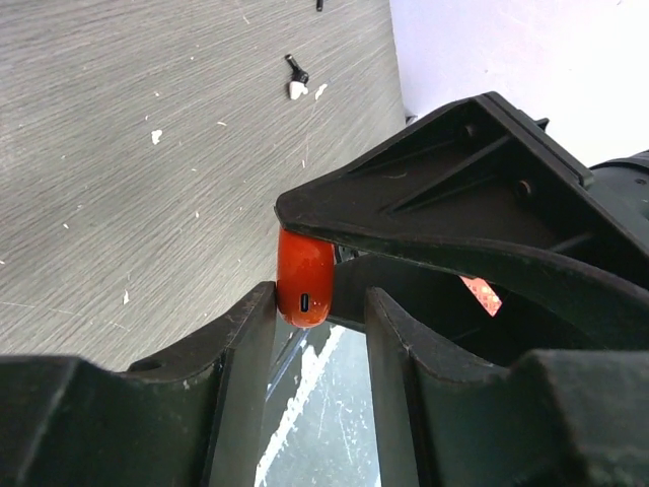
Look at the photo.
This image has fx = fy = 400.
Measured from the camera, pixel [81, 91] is 21.6 cm away.
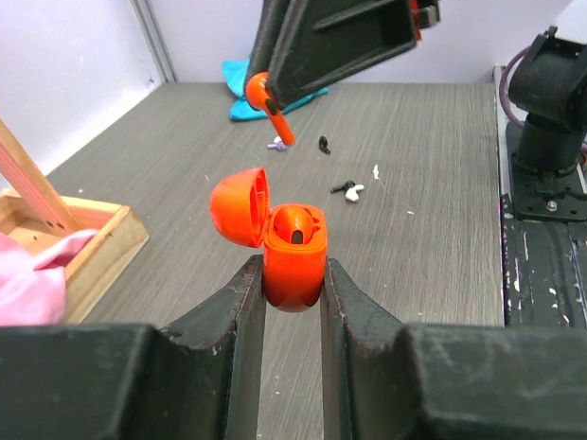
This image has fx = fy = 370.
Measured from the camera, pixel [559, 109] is 35.8 cm away.
